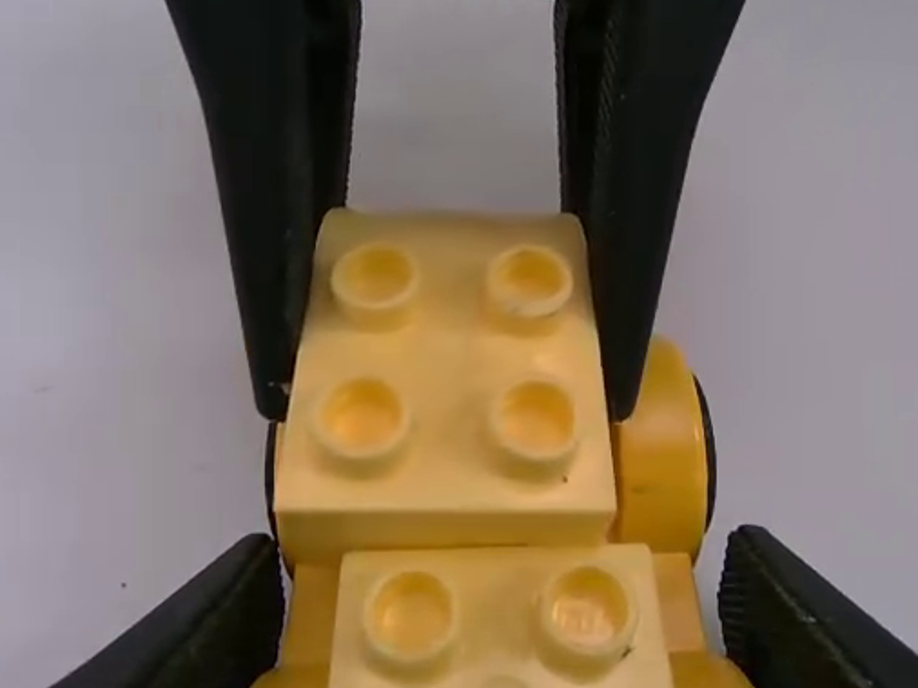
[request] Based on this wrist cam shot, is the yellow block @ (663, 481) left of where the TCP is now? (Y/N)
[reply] N
